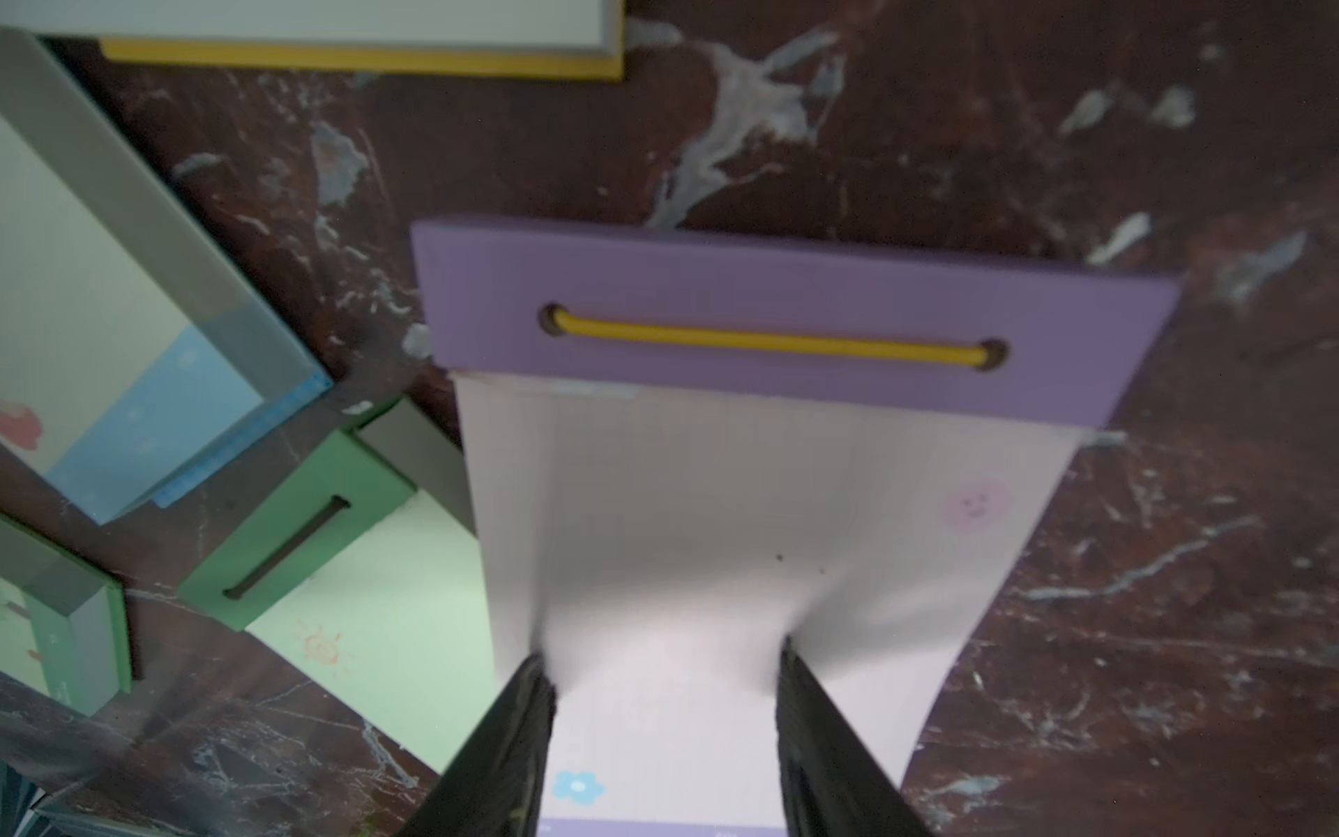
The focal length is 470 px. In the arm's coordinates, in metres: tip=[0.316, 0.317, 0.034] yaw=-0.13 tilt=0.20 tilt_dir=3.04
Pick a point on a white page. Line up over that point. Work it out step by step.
White page: pixel (648, 495)
Going straight down, the gripper lands at: (663, 670)
Gap right in the picture ~ -0.003 m
Gap up in the picture ~ 0.039 m
Picture right, in the arm's axes = (cos(yaw), sin(yaw)) = (cos(-0.13), sin(-0.13)) = (0.992, -0.130)
Picture up, in the arm's axes = (-sin(yaw), cos(yaw)) = (0.130, 0.992)
Move = gap right * picture right + gap up * picture up = -0.003 * (0.992, -0.130) + 0.039 * (0.130, 0.992) = (0.002, 0.039) m
Goal = tip + move = (0.316, 0.317) + (0.002, 0.039) = (0.318, 0.356) m
Distance to move = sqrt(0.002**2 + 0.039**2) = 0.039 m
Lined up before moving (within 0.02 m)? 0.039 >= 0.02, so no
